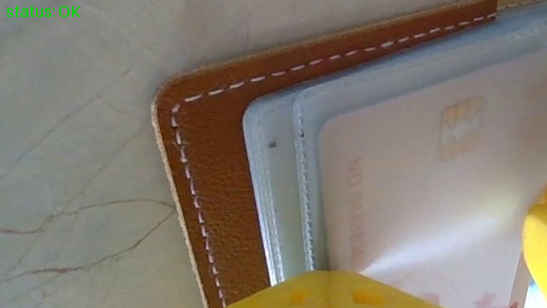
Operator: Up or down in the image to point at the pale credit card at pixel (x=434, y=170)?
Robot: Up
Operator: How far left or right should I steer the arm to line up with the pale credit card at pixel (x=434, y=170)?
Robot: Right: 19 mm
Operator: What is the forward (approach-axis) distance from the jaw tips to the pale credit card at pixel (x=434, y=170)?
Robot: 10 mm
